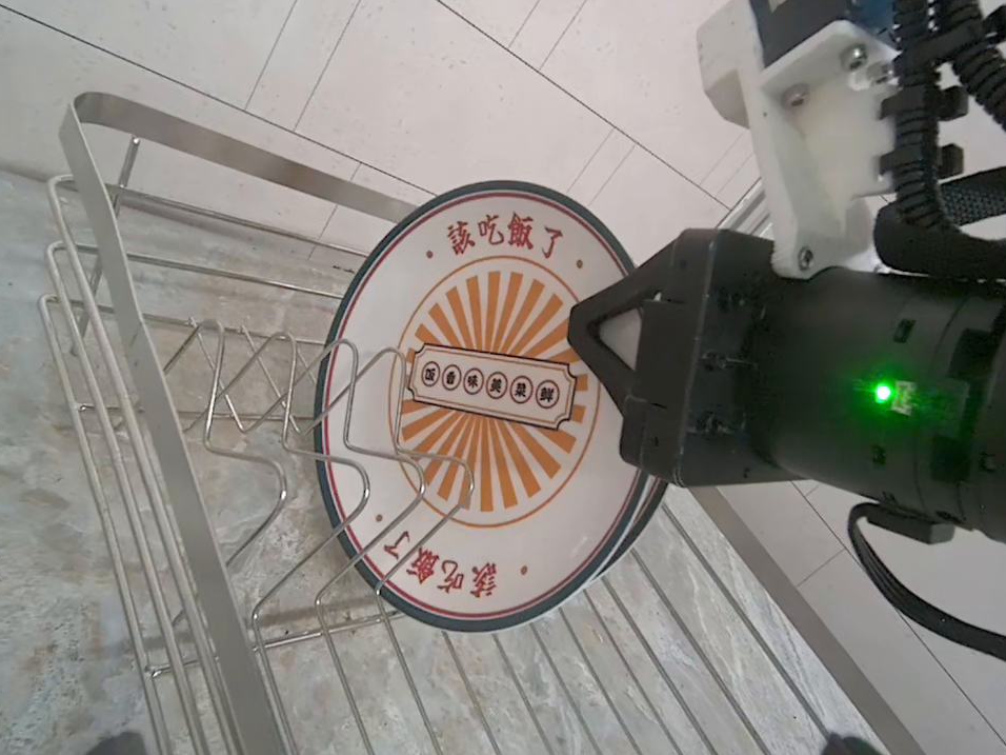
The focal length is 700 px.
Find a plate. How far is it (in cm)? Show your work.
Location: (477, 409)
Edge pixels: (452, 192), (508, 625)
Apparent size = sqrt((508 - 452)**2 + (625 - 192)**2) = 437 px
True size ~ 18.4 cm
Distance = focal length * true size / apparent size = 700 * 18.4 / 437 = 29.5 cm
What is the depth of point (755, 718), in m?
0.476
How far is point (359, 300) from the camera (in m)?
0.353
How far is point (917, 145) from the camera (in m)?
0.169
